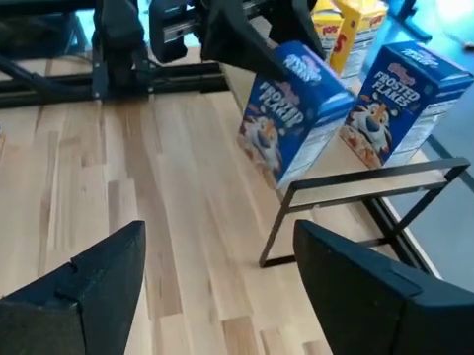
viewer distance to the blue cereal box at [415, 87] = 294 millimetres
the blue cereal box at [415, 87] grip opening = 83 millimetres
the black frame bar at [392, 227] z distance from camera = 473 millimetres
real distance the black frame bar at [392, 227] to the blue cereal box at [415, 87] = 255 millimetres
